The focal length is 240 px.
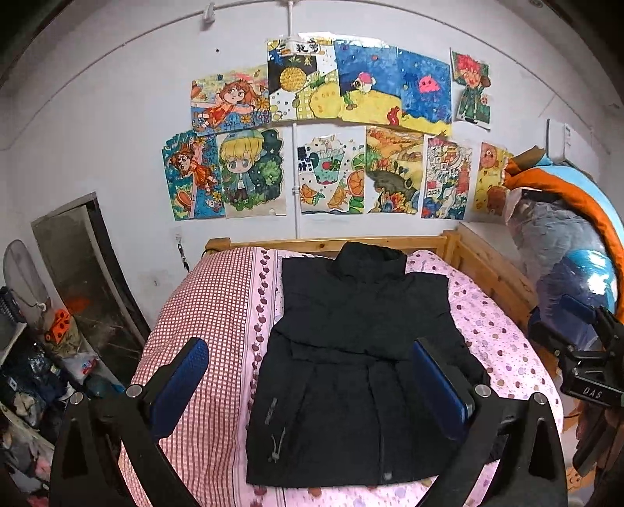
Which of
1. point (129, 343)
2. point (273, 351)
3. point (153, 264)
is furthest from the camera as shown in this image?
point (129, 343)

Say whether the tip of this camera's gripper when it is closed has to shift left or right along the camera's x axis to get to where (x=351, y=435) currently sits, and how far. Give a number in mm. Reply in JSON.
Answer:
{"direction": "right", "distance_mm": 67}

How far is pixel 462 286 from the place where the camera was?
675mm

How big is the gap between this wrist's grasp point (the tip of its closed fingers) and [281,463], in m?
0.277

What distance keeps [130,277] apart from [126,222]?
333mm

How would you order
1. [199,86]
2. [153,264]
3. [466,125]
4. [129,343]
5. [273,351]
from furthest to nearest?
[129,343] > [153,264] > [466,125] > [199,86] > [273,351]

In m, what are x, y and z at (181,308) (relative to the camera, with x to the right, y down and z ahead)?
(-0.304, 0.089, 0.514)

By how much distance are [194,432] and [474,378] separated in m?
0.559

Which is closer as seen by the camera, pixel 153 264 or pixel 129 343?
pixel 153 264

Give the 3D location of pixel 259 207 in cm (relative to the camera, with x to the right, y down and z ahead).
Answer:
(-19.8, -25.6, 93.1)

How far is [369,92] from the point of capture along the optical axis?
69.3 cm

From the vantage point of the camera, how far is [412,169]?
2.838 feet

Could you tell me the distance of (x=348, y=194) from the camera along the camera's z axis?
3.021 feet

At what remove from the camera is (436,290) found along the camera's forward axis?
0.649 meters

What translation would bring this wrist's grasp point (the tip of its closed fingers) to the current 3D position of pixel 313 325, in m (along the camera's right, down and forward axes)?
(0.011, 0.092, 0.421)

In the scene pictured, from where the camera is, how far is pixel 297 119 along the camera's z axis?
745 mm

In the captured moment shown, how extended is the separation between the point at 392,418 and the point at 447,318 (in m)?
0.359

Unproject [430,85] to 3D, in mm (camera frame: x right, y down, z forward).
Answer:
(493, -748, 659)

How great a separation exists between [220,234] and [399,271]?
0.732m

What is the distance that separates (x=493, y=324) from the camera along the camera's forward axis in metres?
0.520

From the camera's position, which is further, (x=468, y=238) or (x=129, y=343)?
(x=129, y=343)

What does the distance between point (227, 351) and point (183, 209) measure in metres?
0.719

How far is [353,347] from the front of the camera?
0.494 metres

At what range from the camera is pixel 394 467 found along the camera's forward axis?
0.267m

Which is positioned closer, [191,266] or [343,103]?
[343,103]

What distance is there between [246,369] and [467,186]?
114.6 centimetres

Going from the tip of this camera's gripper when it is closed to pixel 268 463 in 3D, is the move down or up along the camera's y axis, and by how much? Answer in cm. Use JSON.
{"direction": "down", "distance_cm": 24.2}
